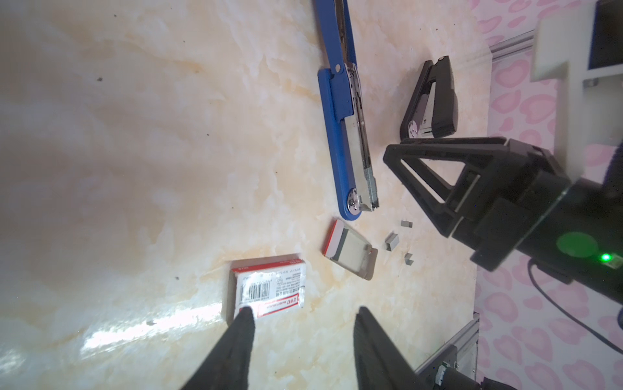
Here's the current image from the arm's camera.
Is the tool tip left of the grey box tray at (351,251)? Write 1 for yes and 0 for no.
1
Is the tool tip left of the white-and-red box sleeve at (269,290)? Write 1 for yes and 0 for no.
0
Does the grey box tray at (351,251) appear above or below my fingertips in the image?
In the image, the grey box tray at (351,251) is above the fingertips.
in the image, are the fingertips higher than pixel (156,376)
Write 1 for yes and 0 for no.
1.
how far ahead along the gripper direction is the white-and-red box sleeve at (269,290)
6.6 cm.
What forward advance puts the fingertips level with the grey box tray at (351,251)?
Estimated 14.0 cm.
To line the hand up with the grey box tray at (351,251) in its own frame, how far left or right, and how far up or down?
Shift 5.9 cm right and 8.3 cm down.
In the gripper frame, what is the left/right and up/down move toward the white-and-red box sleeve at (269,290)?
It's 2.6 cm left and 5.8 cm down.
